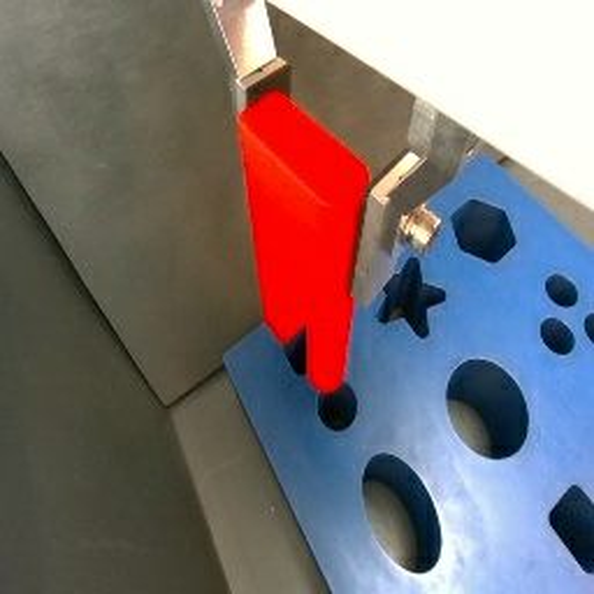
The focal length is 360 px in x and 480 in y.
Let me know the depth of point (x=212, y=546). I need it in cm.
22.3 cm.
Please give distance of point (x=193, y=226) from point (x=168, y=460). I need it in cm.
11.6 cm.
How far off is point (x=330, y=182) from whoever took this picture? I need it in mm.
111 mm.
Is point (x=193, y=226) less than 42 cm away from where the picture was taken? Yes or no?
Yes.
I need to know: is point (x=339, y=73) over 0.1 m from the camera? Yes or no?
Yes.
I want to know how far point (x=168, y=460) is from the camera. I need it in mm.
229 mm.
